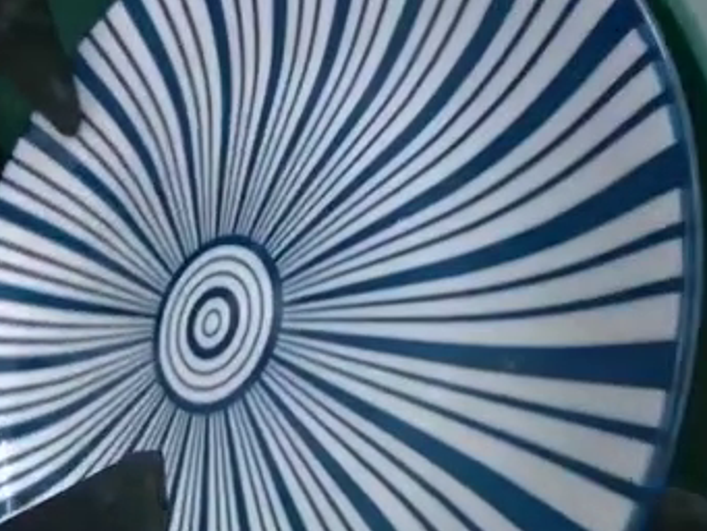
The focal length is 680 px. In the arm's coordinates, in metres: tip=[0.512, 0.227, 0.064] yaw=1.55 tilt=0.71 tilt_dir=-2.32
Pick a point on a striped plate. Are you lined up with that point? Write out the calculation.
Striped plate: at (330, 283)
Where the gripper would land, going straight down: (472, 467)
Error right in the picture: about -0.040 m
Error up in the picture: about 0.043 m
Picture right, in the arm's axes = (cos(yaw), sin(yaw)) = (cos(1.55), sin(1.55)) = (0.021, 1.000)
Picture up, in the arm's axes = (-sin(yaw), cos(yaw)) = (-1.000, 0.021)
Move = error right * picture right + error up * picture up = -0.040 * (0.021, 1.000) + 0.043 * (-1.000, 0.021) = (-0.044, -0.039) m
Target = tip + move = (0.512, 0.227) + (-0.044, -0.039) = (0.468, 0.188) m
Distance to move = sqrt((-0.044)^2 + (-0.039)^2) = 0.059 m
Lined up (within 0.02 m)? 0.059 >= 0.02, so no
